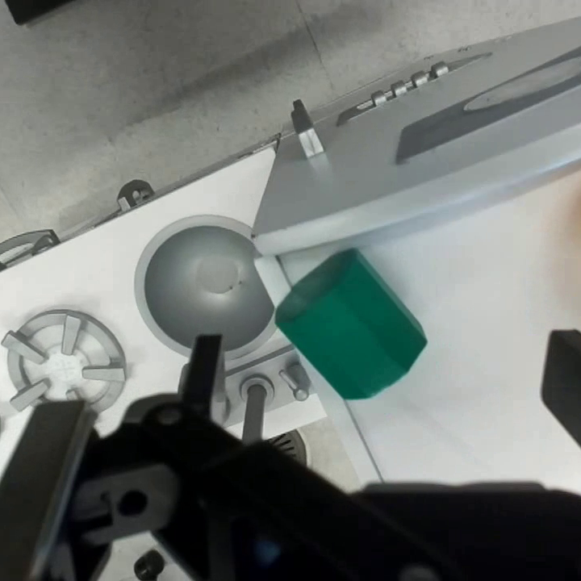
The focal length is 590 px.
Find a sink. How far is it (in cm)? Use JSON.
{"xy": [205, 282], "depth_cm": 65.3}
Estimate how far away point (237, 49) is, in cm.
97.0
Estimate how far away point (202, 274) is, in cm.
64.8
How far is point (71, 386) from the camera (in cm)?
67.5
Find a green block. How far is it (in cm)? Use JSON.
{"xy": [349, 328], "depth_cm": 19.7}
